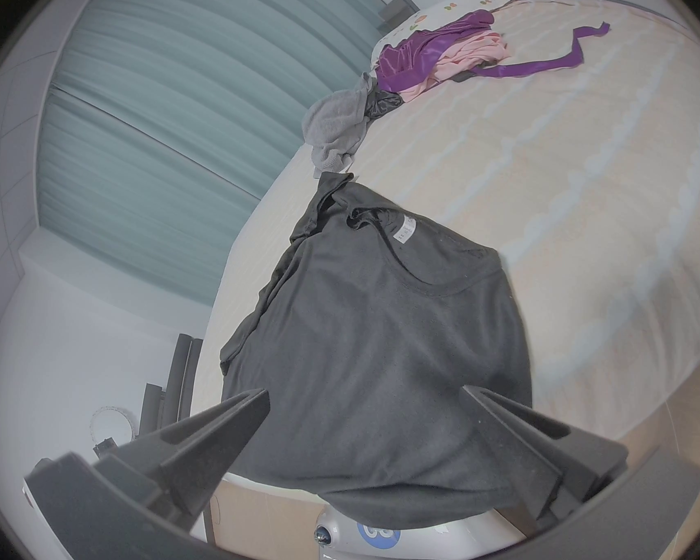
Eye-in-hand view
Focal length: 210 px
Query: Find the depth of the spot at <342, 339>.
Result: Somewhere near 0.211 meters.
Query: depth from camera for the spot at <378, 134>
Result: Maybe 0.380 meters.
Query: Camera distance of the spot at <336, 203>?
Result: The depth is 0.337 meters.
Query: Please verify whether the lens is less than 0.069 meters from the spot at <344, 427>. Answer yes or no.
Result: no
